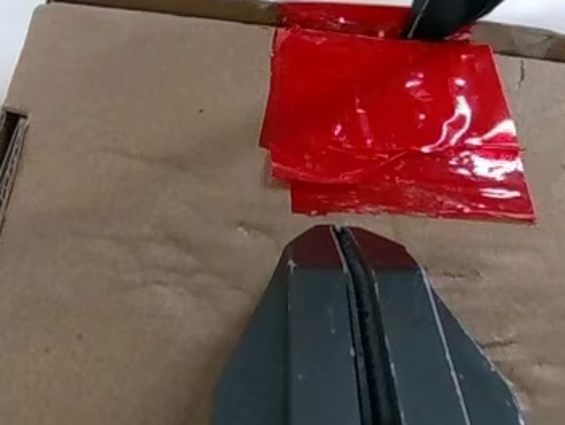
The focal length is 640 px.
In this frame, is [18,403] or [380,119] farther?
[380,119]

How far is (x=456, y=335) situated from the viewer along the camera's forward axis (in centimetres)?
6.9

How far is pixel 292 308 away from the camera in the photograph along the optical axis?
0.073 meters

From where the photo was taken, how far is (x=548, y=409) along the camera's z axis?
95 mm

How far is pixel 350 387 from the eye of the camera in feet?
0.202

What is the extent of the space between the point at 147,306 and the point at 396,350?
45 millimetres

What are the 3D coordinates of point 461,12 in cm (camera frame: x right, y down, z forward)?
(4.1, -4.6, 14.3)

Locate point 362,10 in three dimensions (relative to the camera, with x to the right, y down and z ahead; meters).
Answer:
(0.018, -0.044, 0.137)

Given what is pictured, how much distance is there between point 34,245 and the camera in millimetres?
99

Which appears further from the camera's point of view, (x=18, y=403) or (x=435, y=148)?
(x=435, y=148)

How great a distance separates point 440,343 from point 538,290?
0.047m

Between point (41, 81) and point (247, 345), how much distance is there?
0.071 m

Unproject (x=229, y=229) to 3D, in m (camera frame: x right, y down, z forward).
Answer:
(-0.009, 0.003, 0.106)

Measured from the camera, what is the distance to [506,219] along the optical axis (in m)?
0.113

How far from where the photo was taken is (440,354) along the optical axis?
6.6 cm

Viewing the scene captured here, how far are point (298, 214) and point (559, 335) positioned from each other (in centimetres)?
4.7

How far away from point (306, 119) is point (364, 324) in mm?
57

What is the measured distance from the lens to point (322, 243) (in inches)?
3.67

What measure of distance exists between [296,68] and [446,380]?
7.7cm

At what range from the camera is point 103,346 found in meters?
0.092
